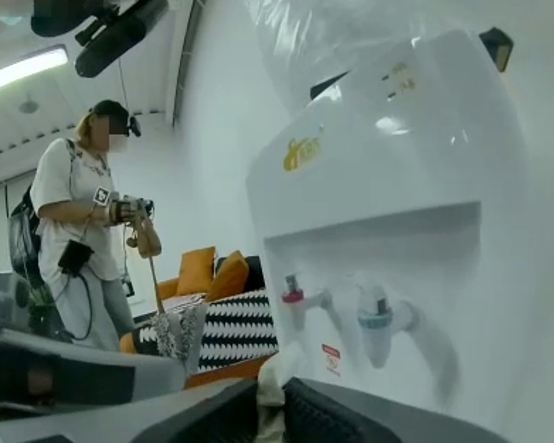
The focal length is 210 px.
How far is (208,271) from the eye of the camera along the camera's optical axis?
6.286 ft

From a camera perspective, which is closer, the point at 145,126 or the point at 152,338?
the point at 152,338

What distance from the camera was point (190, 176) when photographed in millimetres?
2528

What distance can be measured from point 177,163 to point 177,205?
59.7cm

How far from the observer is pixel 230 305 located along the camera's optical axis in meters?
0.618

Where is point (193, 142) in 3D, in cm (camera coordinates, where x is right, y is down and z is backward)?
(-84.5, -83.9, -214.3)

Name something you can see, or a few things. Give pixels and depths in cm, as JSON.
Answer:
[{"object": "taps", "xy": [376, 320], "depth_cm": 12.0}]

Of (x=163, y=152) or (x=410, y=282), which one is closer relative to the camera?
(x=410, y=282)

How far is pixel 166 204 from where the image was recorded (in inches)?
103.85

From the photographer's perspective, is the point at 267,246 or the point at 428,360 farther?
the point at 267,246

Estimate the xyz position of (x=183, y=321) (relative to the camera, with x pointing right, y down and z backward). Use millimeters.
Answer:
(-277, 284, -545)

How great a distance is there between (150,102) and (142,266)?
7.269 ft

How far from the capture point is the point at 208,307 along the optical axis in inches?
23.84

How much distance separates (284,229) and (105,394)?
0.203 meters

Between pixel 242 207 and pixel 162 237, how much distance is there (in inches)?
70.92

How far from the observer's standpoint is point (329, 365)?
235mm

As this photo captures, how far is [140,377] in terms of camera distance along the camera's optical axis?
0.080m

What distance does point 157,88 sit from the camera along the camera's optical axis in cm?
240.2
